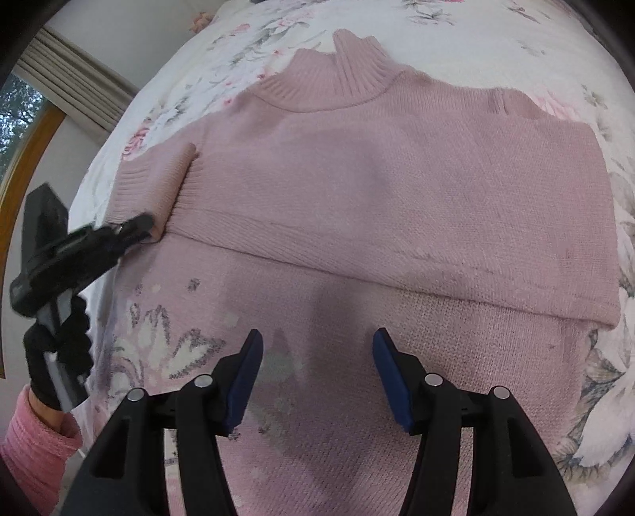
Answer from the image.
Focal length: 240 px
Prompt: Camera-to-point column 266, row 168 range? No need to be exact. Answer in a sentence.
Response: The z-distance from the camera to point column 266, row 168 is 192 mm.

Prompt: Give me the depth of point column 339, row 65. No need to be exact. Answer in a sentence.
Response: Seen from the camera, point column 339, row 65 lies at a depth of 201 mm.

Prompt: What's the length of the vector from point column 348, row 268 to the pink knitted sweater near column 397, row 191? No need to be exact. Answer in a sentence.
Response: The pink knitted sweater near column 397, row 191 lies at a distance from point column 348, row 268 of about 58 mm.

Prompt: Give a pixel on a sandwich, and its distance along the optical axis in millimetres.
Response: I can't see the sandwich here.

